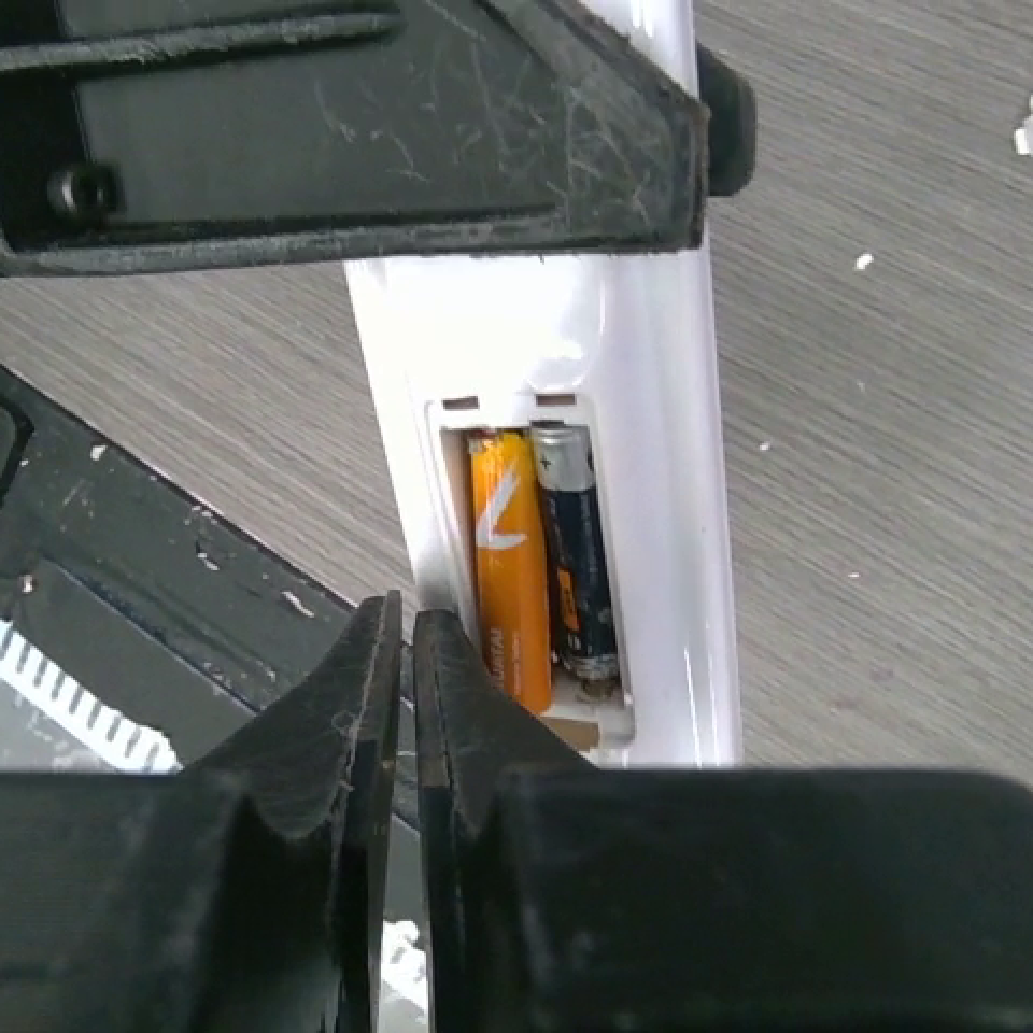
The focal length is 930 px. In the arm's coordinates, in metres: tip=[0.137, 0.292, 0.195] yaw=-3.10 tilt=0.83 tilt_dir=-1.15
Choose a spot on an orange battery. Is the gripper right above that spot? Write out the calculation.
Orange battery: at (508, 526)
Going straight down, the gripper lands at: (614, 509)
Error right in the picture ≈ 0.021 m (as if seen from straight overhead; perspective puts the point's pixel left of the landing spot)
Error up in the picture ≈ 0.018 m
Picture right, in the arm's axes = (cos(yaw), sin(yaw)) = (cos(-3.10), sin(-3.10)) = (-0.999, -0.042)
Picture up, in the arm's axes = (-sin(yaw), cos(yaw)) = (0.042, -0.999)
Move = error right × picture right + error up × picture up = 0.021 × (-0.999, -0.042) + 0.018 × (0.042, -0.999) = (-0.020, -0.019) m
New position = tip + move = (0.137, 0.292) + (-0.020, -0.019) = (0.117, 0.273) m
Length of the move = √((-0.020)² + (-0.019)²) = 0.028 m
Lined up (within 0.02 m)? 0.028 ≥ 0.02, so no
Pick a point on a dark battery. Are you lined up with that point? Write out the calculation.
Dark battery: at (560, 442)
Going straight down, the gripper lands at: (614, 509)
Error right in the picture ≈ 0.028 m (as if seen from straight overhead; perspective puts the point's pixel left of the landing spot)
Error up in the picture ≈ 0.030 m
Picture right, in the arm's axes = (cos(yaw), sin(yaw)) = (cos(-3.10), sin(-3.10)) = (-0.999, -0.042)
Picture up, in the arm's axes = (-sin(yaw), cos(yaw)) = (0.042, -0.999)
Move = error right × picture right + error up × picture up = 0.028 × (-0.999, -0.042) + 0.030 × (0.042, -0.999) = (-0.027, -0.031) m
New position = tip + move = (0.137, 0.292) + (-0.027, -0.031) = (0.110, 0.261) m
Length of the move = √((-0.027)² + (-0.031)²) = 0.041 m
Lined up (within 0.02 m)? 0.041 ≥ 0.02, so no
